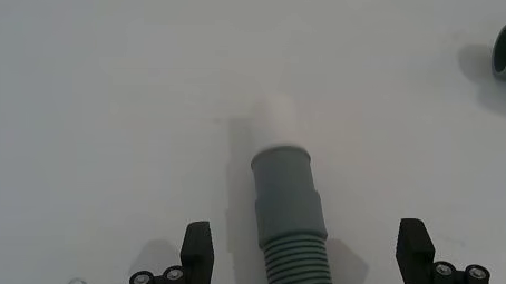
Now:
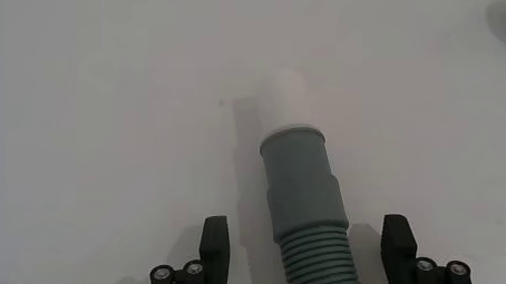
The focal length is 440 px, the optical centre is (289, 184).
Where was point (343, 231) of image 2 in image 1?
[322, 241]
